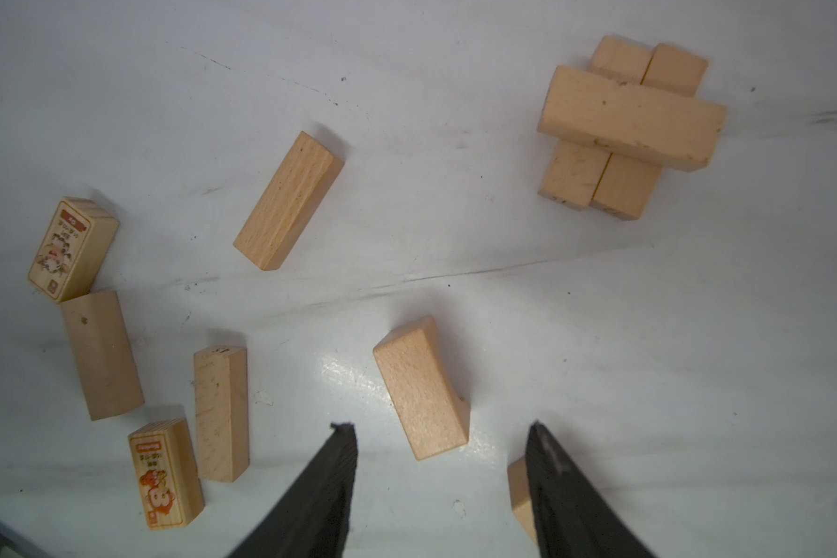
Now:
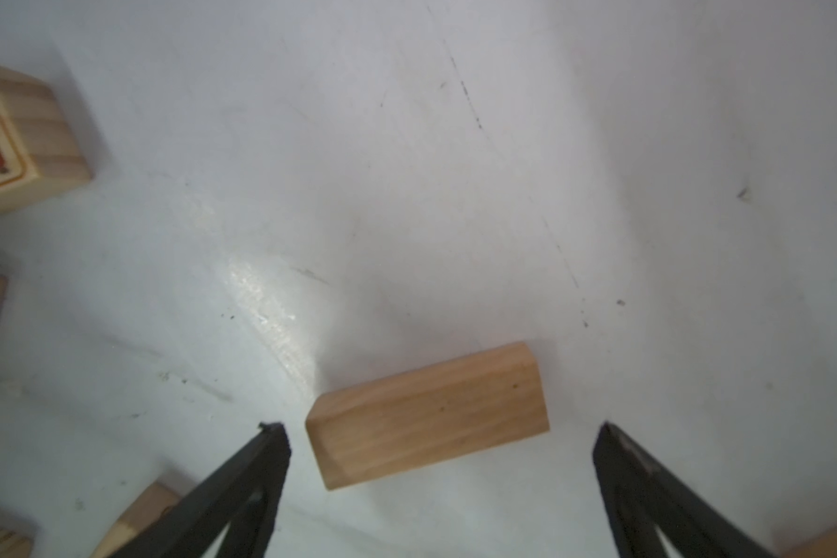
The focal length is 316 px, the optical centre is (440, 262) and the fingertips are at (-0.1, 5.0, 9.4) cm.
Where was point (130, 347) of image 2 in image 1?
[168, 285]
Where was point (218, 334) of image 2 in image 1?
[195, 249]
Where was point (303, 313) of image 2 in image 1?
[219, 211]
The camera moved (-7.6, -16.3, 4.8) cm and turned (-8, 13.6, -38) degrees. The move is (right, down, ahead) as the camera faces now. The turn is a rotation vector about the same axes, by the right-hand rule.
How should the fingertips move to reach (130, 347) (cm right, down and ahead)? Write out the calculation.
In image 1: (168, 285)
Lens distortion: small
With the camera's turn undone = (168, 285) rotated by (8, -13.6, 38) degrees = (68, -17)
Disparity in y = -17 - 347 = -364 px
Pixels from centre = -17 - 262 = -279 px
Depth = (focal length × move down - pixels from centre × move ahead) / disparity = (316 × (-16.3) - (-279) × 4.8) / (-364) = (-5150.8 - (-1339.2)) / (-364) = -3811.6 / (-364) = 10.5 cm
Right of the camera = (x - centre x) × depth / focal length = (130 - 440) × 10.5 / 316 = -10.3 cm
Down from the camera = (y - centre y) × depth / focal length = (347 - 262) × 10.5 / 316 = 2.8 cm
From the fingertips = (right, down, depth) - fingertips = (-10.3, 2.8, 10.5) - (-0.1, 5.0, 9.4) = (-10.2, -2.2, 1.1) cm
Between the fingers? no
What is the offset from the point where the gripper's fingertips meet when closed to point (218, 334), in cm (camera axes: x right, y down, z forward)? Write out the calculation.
In image 1: (195, 249)
Lens distortion: small
With the camera's turn undone = (195, 249) rotated by (8, -13.6, 38) degrees = (132, -27)
Disparity in y = -27 - 334 = -361 px
Pixels from centre = -27 - 262 = -289 px
Depth = (focal length × move down - pixels from centre × move ahead) / disparity = (316 × (-16.3) - (-289) × 4.8) / (-361) = (-5150.8 - (-1387.2)) / (-361) = -3763.6 / (-361) = 10.4 cm
Right of the camera ≈ -7.3 cm
Down from the camera ≈ 2.2 cm
From the fingertips = (right, down, depth) - fingertips = (-7.3, 2.2, 10.4) - (-0.1, 5.0, 9.4) = (-7.2, -2.8, 1.0) cm
Between the fingers? no
